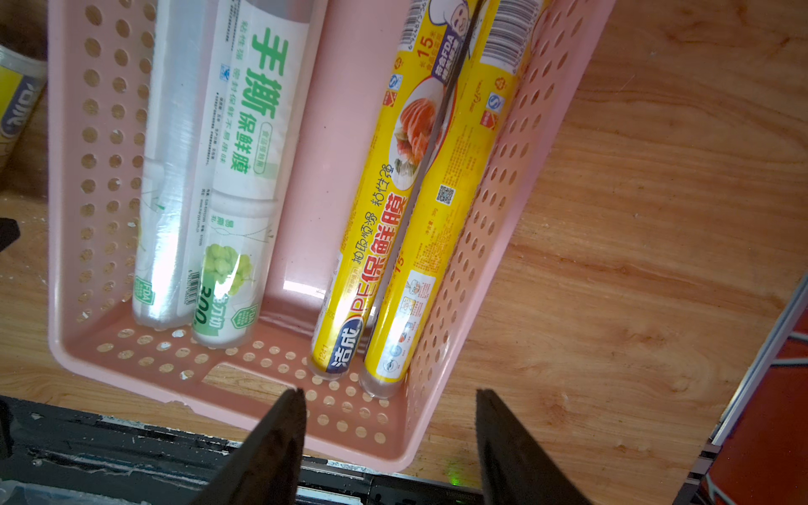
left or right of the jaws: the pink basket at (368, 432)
left
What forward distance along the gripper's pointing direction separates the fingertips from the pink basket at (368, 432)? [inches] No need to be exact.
3
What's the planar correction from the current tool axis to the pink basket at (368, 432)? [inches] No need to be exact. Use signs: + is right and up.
(-1, -5)
